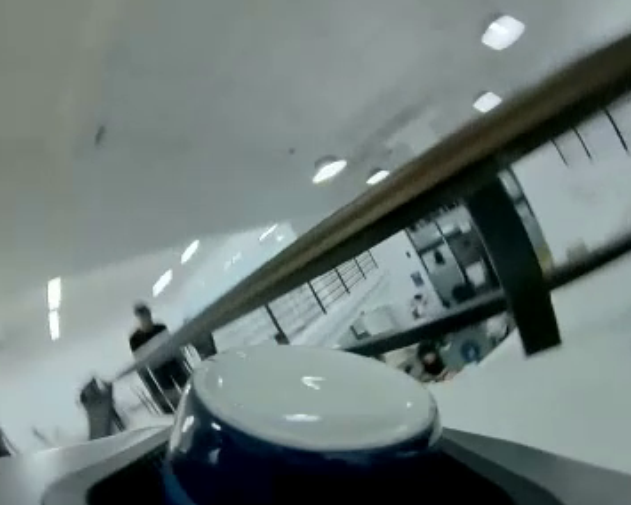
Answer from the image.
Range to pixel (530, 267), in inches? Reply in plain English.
The camera sees pixel (530, 267) at a depth of 12.7 inches.
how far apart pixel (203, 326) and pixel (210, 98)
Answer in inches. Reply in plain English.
The distance from pixel (203, 326) to pixel (210, 98) is 132.8 inches.
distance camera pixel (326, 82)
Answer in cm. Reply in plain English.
Relative to the camera, pixel (326, 82) sits at a depth of 409.1 centimeters.
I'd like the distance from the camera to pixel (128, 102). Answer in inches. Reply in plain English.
In this image, the depth of pixel (128, 102) is roughly 94.6 inches.
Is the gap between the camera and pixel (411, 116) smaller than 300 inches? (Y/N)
Y.
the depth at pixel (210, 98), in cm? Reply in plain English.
Along the camera's viewing axis, pixel (210, 98) is 310.0 centimeters out.
